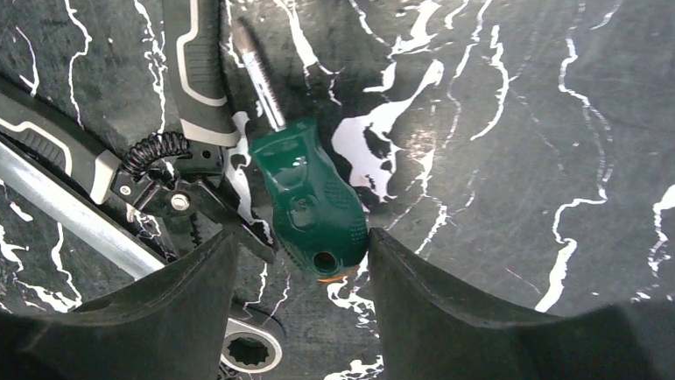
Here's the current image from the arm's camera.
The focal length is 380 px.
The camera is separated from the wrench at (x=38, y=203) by 16.7 centimeters.
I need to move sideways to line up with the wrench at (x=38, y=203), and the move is 11.6 centimeters left.
